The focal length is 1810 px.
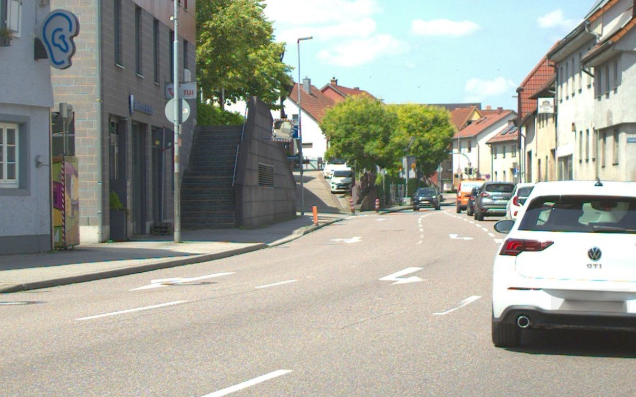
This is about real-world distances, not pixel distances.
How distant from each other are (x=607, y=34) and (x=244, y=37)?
14675 millimetres

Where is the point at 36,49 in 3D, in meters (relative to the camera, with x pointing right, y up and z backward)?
(-5.16, 2.73, -32.95)

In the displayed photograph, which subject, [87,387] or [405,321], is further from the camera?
[405,321]

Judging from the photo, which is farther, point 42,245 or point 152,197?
point 152,197

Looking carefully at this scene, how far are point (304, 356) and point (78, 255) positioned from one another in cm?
1850

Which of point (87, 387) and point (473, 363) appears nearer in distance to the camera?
point (87, 387)

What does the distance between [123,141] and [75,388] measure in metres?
29.1

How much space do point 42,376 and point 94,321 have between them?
17.2 feet

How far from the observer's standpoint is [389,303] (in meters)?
21.0

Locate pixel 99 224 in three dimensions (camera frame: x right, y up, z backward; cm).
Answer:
(-502, -59, -4131)

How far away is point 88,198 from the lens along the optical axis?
120ft

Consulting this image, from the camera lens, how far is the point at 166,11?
4888cm

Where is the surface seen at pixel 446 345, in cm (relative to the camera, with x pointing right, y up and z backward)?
(114, -129, -1608)

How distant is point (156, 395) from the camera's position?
40.4ft

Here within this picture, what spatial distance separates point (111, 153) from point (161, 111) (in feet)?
21.1

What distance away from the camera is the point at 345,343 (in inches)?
637

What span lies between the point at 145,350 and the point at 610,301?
391 cm

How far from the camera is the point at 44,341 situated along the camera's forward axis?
16.5 metres

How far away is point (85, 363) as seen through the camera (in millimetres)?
14260

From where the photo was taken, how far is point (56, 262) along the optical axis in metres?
31.1

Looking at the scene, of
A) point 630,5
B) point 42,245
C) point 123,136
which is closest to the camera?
point 42,245

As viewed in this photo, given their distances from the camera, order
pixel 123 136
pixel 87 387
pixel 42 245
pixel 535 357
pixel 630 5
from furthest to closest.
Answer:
pixel 630 5, pixel 123 136, pixel 42 245, pixel 535 357, pixel 87 387

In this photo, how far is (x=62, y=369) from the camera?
13.8 m
